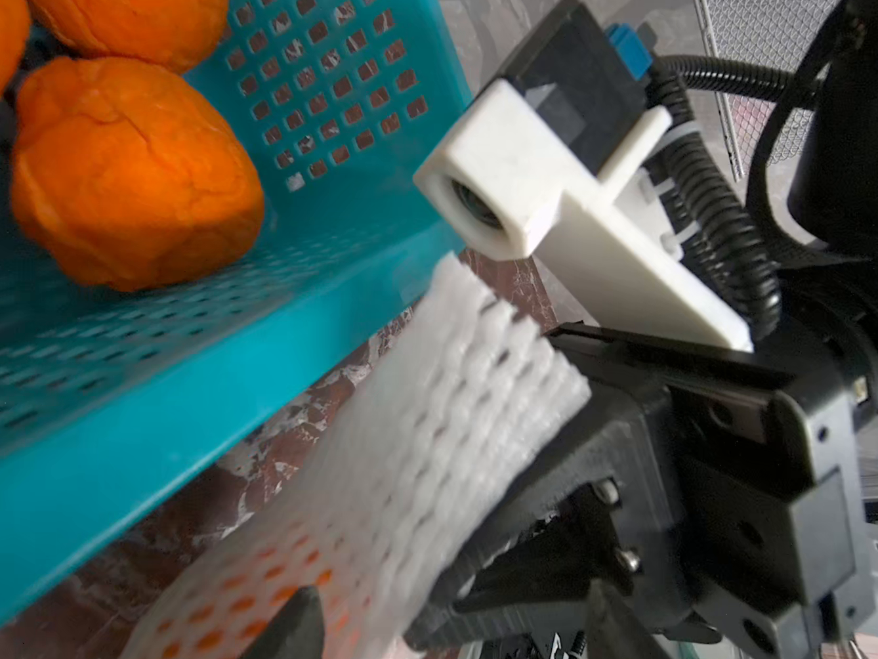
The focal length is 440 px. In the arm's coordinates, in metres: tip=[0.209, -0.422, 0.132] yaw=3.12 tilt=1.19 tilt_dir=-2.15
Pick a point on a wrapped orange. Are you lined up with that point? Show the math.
Wrapped orange: pixel (234, 619)
Spot straight below the gripper: (401, 605)
Gap right in the picture: about -0.021 m
Gap up in the picture: about -0.003 m
Picture right, in the arm's axes = (cos(yaw), sin(yaw)) = (cos(3.12), sin(3.12)) = (-1.000, 0.022)
Picture up, in the arm's axes = (-sin(yaw), cos(yaw)) = (-0.022, -1.000)
Move = gap right * picture right + gap up * picture up = -0.021 * (-1.000, 0.022) + (-0.003) * (-0.022, -1.000) = (0.021, 0.003) m
New position = tip + move = (0.209, -0.422) + (0.021, 0.003) = (0.230, -0.419) m
Distance to move = sqrt(0.021^2 + 0.003^2) = 0.021 m
Lined up (within 0.02 m)? 0.021 >= 0.02, so no
